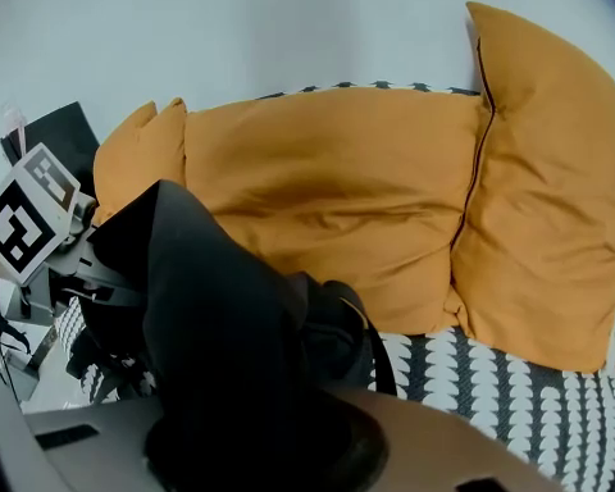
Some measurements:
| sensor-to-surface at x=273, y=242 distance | 26 centimetres |
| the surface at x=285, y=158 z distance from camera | 24 centimetres |
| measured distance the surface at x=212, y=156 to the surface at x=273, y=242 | 19 centimetres |
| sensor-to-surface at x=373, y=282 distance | 22 centimetres |
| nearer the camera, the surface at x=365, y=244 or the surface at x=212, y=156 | the surface at x=365, y=244 |
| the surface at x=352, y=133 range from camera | 22 centimetres |
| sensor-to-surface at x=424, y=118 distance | 21 centimetres |
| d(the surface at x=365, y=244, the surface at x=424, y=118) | 17 centimetres |
